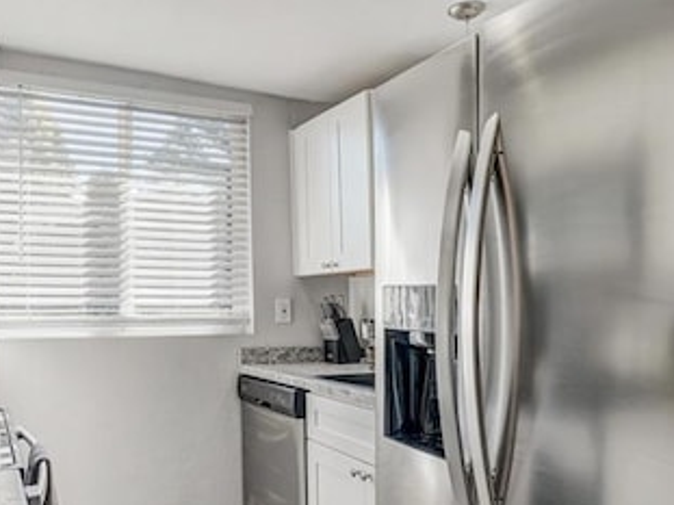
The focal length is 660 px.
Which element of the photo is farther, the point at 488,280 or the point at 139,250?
the point at 139,250

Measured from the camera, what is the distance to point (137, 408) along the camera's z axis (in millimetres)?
2986

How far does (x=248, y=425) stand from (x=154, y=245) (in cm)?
99

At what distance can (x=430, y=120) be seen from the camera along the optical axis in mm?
1587

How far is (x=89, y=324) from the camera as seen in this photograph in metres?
2.92

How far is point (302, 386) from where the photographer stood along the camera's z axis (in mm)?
2713

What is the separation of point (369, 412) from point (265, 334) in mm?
1212

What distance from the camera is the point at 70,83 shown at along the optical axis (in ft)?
9.50

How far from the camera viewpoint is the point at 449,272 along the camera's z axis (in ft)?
4.66

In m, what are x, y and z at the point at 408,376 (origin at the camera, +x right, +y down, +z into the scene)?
(0.17, 0.32, 1.72)

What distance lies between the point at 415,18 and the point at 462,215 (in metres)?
1.49

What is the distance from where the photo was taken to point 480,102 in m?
1.44

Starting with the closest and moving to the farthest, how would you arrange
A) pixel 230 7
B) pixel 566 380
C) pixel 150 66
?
pixel 566 380, pixel 230 7, pixel 150 66

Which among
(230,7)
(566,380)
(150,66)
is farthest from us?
(150,66)

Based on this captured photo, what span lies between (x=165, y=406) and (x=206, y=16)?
5.73 ft

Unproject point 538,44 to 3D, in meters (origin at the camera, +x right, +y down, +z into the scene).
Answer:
(0.36, -0.38, 1.31)

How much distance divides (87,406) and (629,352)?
2430 millimetres

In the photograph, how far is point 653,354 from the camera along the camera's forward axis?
110 centimetres

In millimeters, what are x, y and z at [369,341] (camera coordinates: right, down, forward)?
(149, 459, 3409)

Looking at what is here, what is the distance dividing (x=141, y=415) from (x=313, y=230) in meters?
1.22

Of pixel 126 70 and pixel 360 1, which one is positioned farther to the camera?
pixel 126 70

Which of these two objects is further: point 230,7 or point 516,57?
point 230,7

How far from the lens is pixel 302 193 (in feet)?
11.2
